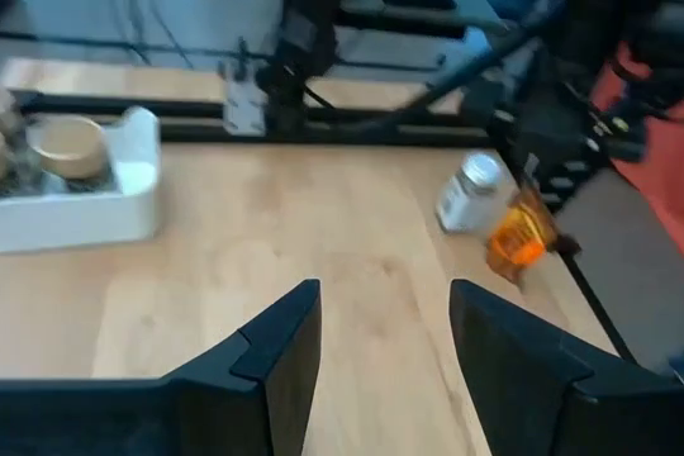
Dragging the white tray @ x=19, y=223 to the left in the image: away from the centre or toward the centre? Away from the centre
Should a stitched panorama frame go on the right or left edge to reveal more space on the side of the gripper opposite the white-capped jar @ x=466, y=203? Left
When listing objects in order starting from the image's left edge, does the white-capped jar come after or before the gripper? After
